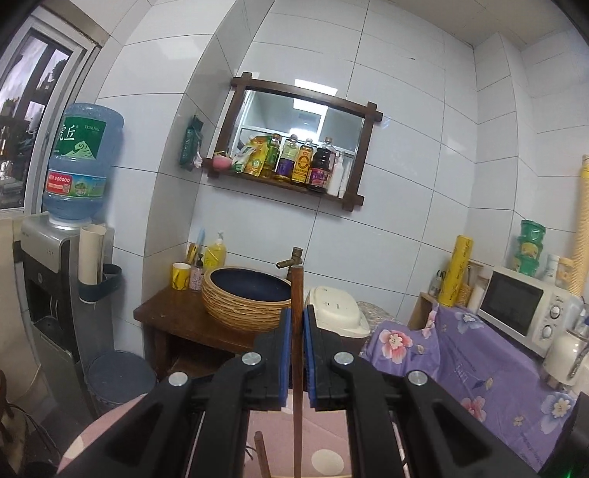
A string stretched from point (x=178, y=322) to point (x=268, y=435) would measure 50.7 cm.
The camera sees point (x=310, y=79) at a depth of 104.4 cm.
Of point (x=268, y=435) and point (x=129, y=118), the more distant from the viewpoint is point (x=129, y=118).
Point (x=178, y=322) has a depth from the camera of 71.3 cm.
